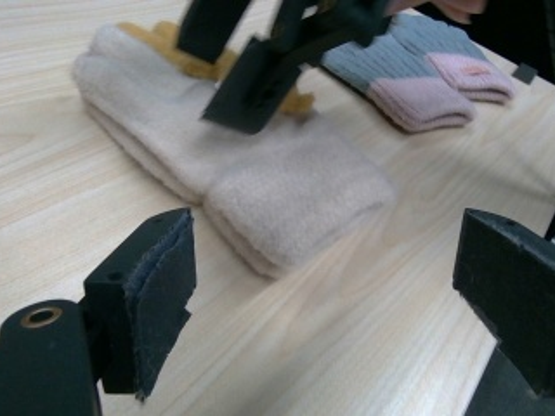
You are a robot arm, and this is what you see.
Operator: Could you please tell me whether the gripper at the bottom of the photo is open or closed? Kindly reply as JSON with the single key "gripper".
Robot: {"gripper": "open"}
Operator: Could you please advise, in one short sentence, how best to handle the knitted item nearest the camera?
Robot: Please pinch the soft fabric gently across its folded thickness and lift slowly so that it doesn't snag or unfold.
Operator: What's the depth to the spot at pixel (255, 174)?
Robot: It's 7 inches away.
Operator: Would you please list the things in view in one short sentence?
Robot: There are cream knitted items with mustard parts, blue-grey and pink knitted items, black gripper parts and a light wood-grain tabletop.
